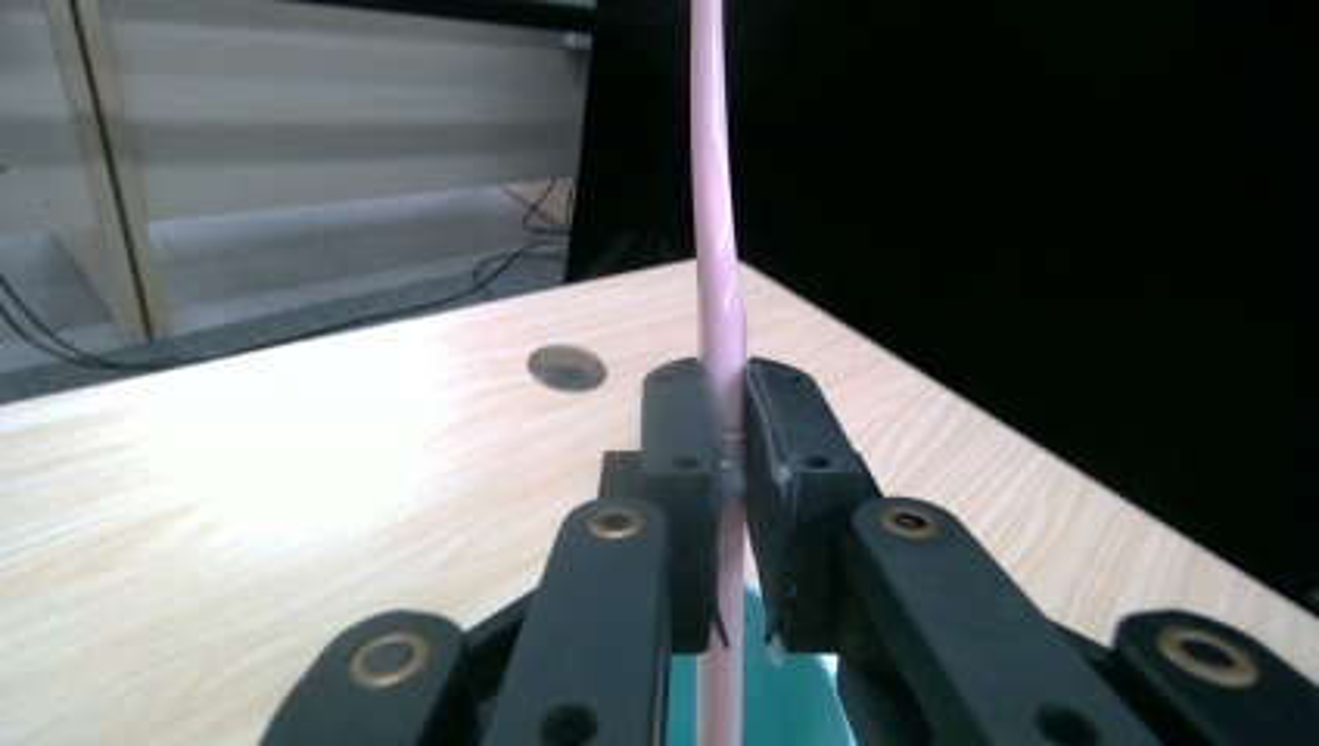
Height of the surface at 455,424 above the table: 0 millimetres
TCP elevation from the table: 174 millimetres
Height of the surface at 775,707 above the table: 76 millimetres
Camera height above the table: 240 millimetres
